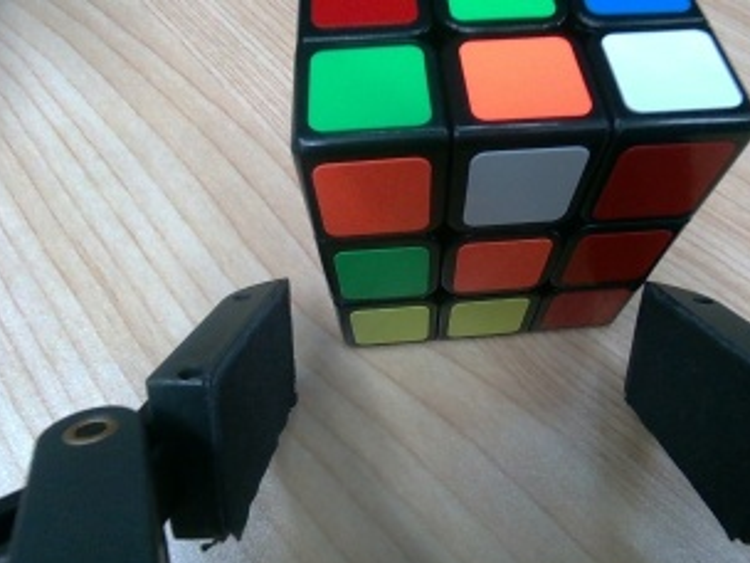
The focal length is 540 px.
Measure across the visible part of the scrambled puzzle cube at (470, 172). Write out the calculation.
True span ≈ 4.9 cm
Edges: (299, 172), (724, 172)
Apparent span = 724 − 299 = 425 px
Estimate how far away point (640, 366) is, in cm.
8.8
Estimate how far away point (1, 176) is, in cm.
13.3
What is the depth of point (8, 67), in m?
0.153
